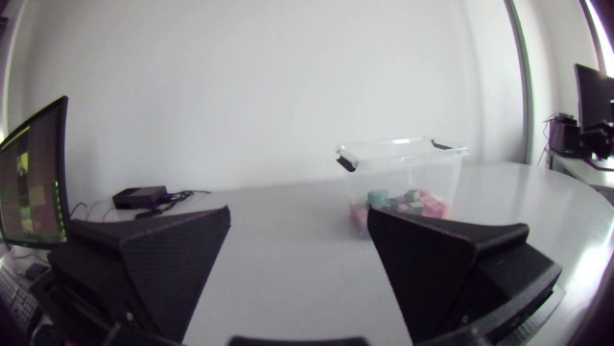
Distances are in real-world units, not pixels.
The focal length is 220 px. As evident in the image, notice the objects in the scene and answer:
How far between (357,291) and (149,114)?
92.8 centimetres

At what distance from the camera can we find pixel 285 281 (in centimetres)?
32.9

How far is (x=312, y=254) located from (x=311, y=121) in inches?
19.56

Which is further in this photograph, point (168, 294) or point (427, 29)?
point (427, 29)

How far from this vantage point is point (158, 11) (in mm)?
643

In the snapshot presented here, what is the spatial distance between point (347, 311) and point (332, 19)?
0.86m

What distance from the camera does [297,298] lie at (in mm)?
287

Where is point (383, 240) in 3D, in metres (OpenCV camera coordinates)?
(0.038, 0.037, 0.086)

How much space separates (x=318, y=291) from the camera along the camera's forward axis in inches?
11.70

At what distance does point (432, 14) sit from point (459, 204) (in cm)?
81.9

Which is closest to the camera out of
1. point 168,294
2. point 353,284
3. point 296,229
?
point 168,294

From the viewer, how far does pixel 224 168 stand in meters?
0.80

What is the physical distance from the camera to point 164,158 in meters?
0.78

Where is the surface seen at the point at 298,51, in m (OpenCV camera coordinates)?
(0.003, -0.380, 0.721)

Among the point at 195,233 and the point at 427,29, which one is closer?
the point at 195,233

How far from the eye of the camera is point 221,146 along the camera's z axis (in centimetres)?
78.4

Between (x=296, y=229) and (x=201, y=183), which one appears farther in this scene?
(x=201, y=183)

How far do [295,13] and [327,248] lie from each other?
0.77 meters

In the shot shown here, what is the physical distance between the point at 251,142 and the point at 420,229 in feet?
2.49

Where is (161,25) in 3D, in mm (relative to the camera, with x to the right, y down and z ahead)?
(-576, -554, 661)

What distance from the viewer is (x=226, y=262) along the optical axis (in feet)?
1.26

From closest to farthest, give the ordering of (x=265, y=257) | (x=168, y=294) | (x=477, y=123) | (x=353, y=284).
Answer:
(x=168, y=294) < (x=353, y=284) < (x=265, y=257) < (x=477, y=123)

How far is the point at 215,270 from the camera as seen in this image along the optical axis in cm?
36.1
